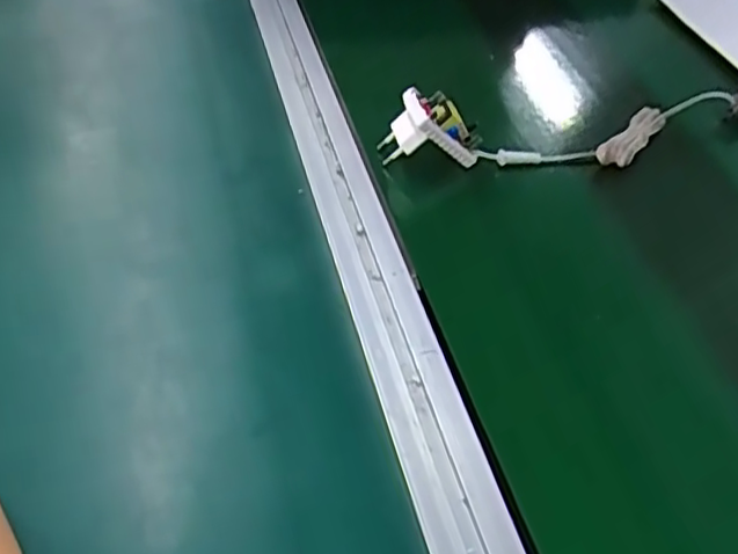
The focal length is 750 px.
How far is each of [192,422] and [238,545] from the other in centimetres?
6.0

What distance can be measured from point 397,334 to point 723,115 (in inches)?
14.31

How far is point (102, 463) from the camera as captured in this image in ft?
1.080

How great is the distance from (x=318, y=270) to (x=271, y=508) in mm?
138

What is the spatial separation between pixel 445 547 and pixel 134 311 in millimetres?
200

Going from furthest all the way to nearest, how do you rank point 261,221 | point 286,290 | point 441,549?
1. point 261,221
2. point 286,290
3. point 441,549

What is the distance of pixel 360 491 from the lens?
13.59 inches

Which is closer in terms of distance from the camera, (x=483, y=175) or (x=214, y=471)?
(x=214, y=471)

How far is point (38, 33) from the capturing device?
0.581m

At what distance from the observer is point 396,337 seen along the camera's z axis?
0.403m

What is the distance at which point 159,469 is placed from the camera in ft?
1.090

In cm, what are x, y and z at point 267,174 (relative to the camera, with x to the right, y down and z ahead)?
(-6.7, -6.7, 48.7)

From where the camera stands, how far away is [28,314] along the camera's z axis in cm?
43.1

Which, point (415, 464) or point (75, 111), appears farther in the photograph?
point (75, 111)

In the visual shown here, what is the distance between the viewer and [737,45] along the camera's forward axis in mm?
717

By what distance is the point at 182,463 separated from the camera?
337 mm

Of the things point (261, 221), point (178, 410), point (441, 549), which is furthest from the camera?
point (261, 221)

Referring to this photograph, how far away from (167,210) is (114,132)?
102 millimetres

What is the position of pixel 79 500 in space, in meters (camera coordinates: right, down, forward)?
(-0.127, 0.098, 0.319)

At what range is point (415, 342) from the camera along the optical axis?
0.398 metres

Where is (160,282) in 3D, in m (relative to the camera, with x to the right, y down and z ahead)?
(-0.116, 0.003, 0.410)

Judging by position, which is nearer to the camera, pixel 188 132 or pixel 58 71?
pixel 188 132

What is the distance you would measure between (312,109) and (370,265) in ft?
0.547
